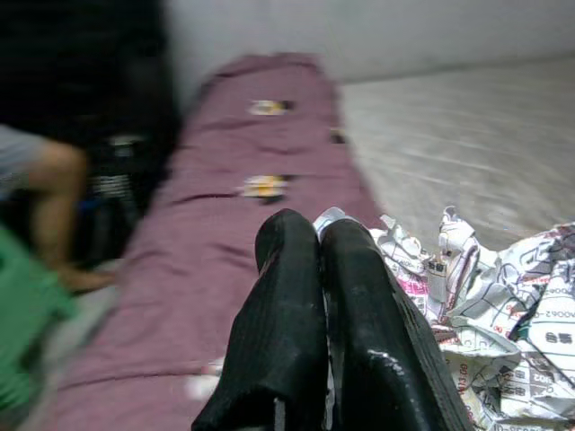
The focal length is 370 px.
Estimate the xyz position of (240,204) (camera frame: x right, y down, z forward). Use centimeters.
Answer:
(-9.3, -1.9, 72.9)

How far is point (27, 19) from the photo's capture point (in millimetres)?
885

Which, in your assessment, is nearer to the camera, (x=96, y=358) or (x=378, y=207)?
(x=96, y=358)

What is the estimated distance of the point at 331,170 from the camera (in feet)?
2.602

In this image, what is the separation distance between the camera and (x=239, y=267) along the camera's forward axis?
0.567 m

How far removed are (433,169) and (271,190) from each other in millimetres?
355

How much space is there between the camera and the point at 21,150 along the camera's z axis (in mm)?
878

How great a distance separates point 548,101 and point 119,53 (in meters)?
1.188

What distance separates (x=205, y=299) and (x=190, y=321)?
43 mm

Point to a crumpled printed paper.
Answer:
(485,305)

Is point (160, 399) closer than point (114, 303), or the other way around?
point (160, 399)

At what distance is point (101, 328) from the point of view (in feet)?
1.645

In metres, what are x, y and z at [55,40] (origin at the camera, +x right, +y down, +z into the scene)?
(-0.581, -0.435, 0.917)

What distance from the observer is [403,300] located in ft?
0.222

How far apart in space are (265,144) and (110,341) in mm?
583

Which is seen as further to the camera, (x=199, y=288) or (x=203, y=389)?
(x=199, y=288)

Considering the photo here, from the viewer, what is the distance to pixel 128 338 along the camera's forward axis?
0.478 meters

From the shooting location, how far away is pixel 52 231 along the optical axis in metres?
0.964
